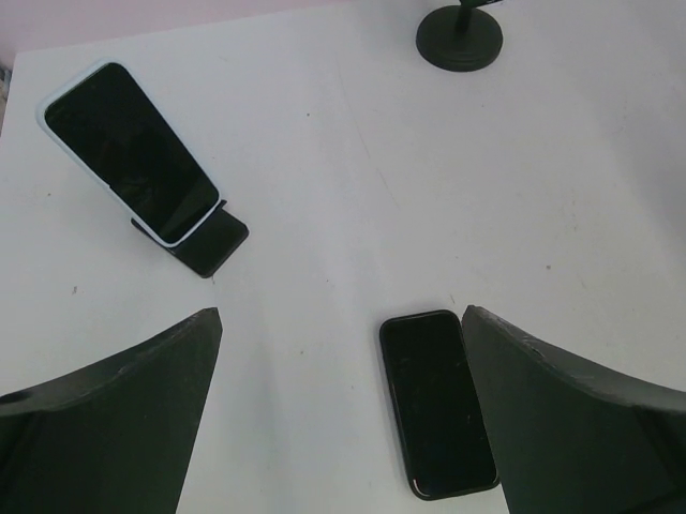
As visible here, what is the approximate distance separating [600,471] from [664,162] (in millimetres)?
528

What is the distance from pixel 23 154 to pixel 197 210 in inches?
11.14

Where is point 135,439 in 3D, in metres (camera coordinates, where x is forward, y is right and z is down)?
(0.090, -0.046, 0.039)

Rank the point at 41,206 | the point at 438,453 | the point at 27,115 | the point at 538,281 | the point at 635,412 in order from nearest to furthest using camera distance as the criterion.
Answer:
1. the point at 635,412
2. the point at 438,453
3. the point at 538,281
4. the point at 41,206
5. the point at 27,115

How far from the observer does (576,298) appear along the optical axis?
40.4 centimetres

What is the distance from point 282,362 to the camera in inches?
15.17

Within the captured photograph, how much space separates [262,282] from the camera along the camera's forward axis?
0.42 metres

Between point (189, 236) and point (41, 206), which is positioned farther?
point (41, 206)

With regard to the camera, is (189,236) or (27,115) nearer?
(189,236)

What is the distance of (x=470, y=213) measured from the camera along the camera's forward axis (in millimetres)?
447

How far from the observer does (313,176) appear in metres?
0.47

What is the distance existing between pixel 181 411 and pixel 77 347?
35.4cm

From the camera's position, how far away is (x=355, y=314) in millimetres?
403

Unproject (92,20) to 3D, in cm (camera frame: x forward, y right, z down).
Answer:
(55.1, -33.7, -31.9)

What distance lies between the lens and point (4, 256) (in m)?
0.44

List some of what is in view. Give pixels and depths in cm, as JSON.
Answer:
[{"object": "desk", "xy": [322, 129], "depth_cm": 50.1}, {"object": "black phone", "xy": [437, 402], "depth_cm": 35.7}, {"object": "white-cased phone", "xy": [129, 150], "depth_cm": 32.7}]

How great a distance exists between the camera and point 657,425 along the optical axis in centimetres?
5.7

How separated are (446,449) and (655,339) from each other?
0.22m
